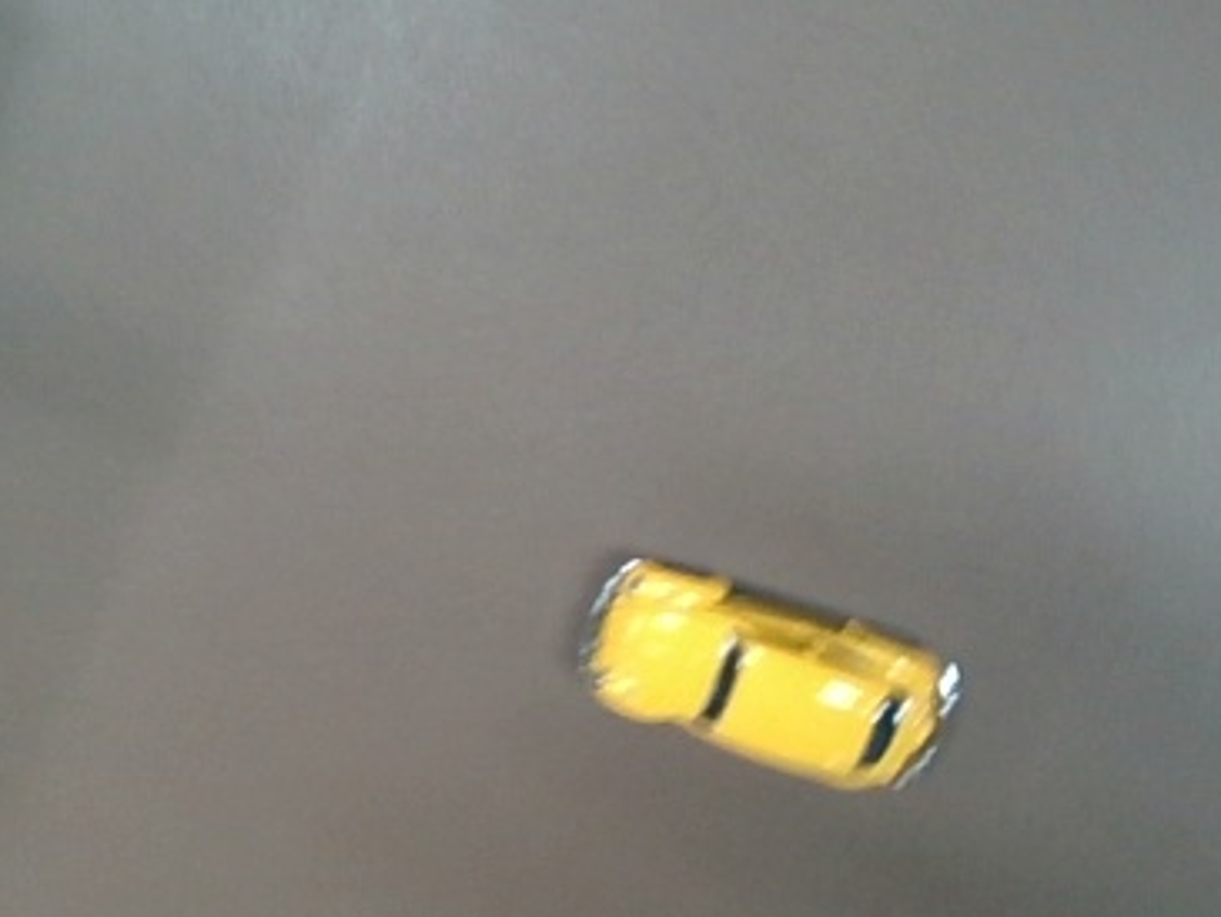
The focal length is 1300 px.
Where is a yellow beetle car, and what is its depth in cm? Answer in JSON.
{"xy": [827, 697], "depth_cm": 39.4}
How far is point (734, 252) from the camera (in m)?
0.389
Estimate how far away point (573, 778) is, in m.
0.439
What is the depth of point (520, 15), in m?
0.379
